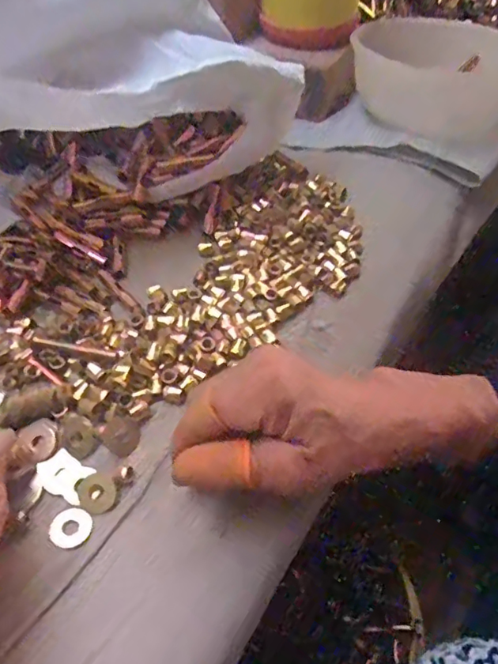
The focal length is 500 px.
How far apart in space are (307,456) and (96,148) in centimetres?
32.2

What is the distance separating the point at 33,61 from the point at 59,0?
4.7cm

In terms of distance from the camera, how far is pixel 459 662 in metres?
0.27

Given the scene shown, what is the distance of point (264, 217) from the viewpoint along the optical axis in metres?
0.40

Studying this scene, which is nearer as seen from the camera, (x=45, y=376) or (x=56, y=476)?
(x=56, y=476)

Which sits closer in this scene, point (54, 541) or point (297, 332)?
point (54, 541)

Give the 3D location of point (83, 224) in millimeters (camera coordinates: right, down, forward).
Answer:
(-129, -83, 394)

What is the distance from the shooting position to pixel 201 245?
38.4 cm

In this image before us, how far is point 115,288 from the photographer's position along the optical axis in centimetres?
35.9

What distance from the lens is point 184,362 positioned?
0.32 meters

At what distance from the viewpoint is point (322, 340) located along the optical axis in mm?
326

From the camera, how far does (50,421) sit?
29.3cm

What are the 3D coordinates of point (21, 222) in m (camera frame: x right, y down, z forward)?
(-0.177, -0.085, 0.395)

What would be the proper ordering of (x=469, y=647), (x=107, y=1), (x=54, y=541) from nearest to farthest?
(x=54, y=541)
(x=469, y=647)
(x=107, y=1)

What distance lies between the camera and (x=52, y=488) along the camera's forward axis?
27.3 cm

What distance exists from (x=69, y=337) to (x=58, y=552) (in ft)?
0.45

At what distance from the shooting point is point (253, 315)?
0.34 meters

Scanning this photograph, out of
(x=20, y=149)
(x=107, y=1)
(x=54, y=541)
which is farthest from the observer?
(x=20, y=149)

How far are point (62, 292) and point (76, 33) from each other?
0.19 m

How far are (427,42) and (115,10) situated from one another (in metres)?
0.29

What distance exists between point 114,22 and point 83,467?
1.033 feet

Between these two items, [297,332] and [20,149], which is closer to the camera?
[297,332]

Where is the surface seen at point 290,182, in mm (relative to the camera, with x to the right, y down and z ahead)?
(34, -123, 413)
